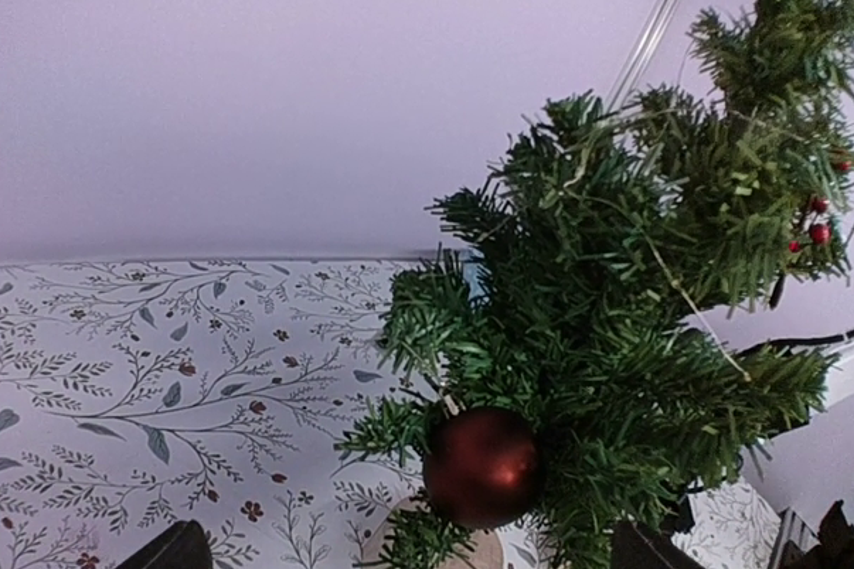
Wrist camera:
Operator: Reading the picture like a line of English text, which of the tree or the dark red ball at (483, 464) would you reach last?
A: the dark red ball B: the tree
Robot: B: the tree
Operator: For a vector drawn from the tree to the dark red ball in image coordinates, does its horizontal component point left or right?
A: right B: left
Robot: B: left
